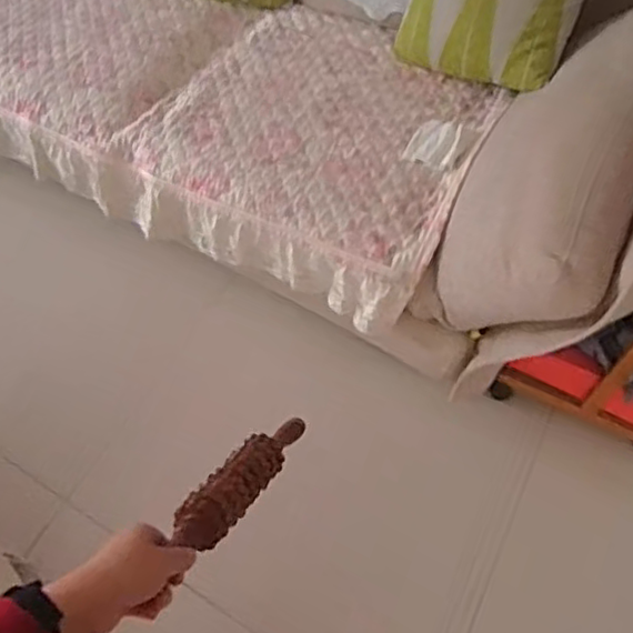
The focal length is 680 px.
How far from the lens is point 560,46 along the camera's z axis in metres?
1.394

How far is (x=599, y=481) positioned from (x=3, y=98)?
1.640 m

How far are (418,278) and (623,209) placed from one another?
374 mm

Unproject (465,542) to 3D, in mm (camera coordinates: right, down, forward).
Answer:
(295, 446, 1450)

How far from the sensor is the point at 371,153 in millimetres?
1420

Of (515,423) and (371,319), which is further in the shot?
(515,423)

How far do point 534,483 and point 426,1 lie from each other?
108.3cm

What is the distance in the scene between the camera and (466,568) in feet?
4.682

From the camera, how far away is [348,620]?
1.339m

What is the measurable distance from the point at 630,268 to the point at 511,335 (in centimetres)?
29.1

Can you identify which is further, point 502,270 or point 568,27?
point 568,27

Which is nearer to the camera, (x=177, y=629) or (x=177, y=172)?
(x=177, y=629)

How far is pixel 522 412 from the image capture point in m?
1.600

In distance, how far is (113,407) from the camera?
158.6 cm

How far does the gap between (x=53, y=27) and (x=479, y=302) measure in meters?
1.265

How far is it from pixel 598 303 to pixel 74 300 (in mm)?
1201

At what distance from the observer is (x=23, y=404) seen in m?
1.593

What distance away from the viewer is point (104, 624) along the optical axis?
0.528 meters

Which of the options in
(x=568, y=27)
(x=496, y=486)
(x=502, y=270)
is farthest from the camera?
(x=496, y=486)

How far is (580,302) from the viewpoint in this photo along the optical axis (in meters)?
1.069

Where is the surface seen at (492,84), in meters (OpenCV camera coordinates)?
(0.399, -0.532, 1.529)

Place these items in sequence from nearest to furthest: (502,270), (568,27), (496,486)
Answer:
(502,270), (568,27), (496,486)

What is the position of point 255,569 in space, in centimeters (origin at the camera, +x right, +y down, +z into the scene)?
(-11.9, 47.1, 133.8)
